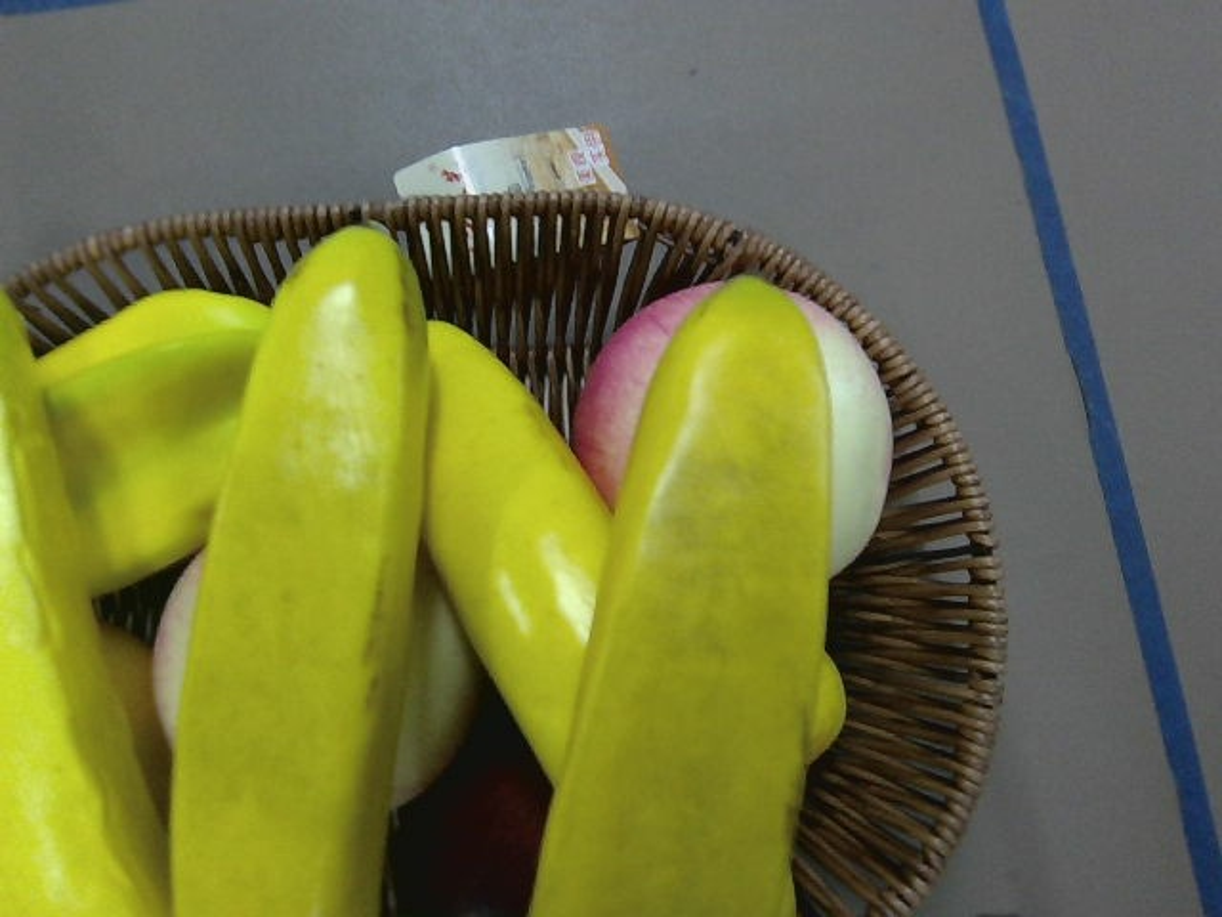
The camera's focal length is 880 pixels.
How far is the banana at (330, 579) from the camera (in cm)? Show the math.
Physical size ≈ 3.7 cm
Endpoints: (207, 564), (410, 589)
Size in pixels = √((410 − 207)² + (589 − 564)²) = 205 px
Depth = focal length × physical size / size in pixels = 880 × 3.7 / 205 = 15.9 cm
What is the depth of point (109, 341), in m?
0.221
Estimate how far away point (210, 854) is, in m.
0.156
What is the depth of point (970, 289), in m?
0.293
